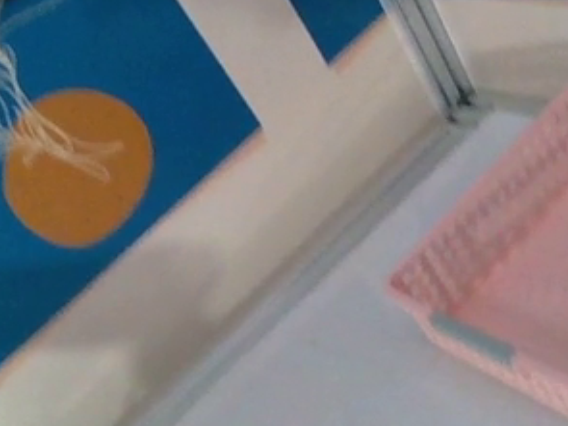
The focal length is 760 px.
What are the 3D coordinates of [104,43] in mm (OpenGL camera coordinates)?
(-179, 170, -739)

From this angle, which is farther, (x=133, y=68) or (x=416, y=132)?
(x=416, y=132)

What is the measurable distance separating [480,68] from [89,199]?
0.489 metres

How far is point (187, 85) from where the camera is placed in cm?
79.9

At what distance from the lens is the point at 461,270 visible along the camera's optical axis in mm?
688

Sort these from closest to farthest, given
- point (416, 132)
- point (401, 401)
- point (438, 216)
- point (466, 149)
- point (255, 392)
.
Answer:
point (401, 401) < point (255, 392) < point (438, 216) < point (466, 149) < point (416, 132)

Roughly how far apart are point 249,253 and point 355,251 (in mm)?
134

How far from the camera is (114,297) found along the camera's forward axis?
32.18 inches

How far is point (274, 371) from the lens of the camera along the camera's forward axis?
2.486 feet

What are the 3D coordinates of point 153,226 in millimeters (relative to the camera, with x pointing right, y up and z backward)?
(-144, -15, -820)

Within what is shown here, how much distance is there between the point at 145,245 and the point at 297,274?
18.1cm

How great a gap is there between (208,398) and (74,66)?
36.1 cm

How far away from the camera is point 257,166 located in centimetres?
87.1

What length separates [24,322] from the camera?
76.8 centimetres

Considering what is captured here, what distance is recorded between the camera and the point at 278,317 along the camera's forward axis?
2.720ft

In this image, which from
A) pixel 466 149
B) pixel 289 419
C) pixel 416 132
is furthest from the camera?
pixel 416 132

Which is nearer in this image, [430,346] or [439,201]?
[430,346]

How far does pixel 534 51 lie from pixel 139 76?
0.421 metres

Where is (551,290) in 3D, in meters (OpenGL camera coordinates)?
(0.221, -0.064, -0.662)

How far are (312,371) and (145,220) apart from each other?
240 millimetres

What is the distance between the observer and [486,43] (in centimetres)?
89.1

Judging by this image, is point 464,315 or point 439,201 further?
point 439,201

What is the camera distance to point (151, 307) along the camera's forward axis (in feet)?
2.772
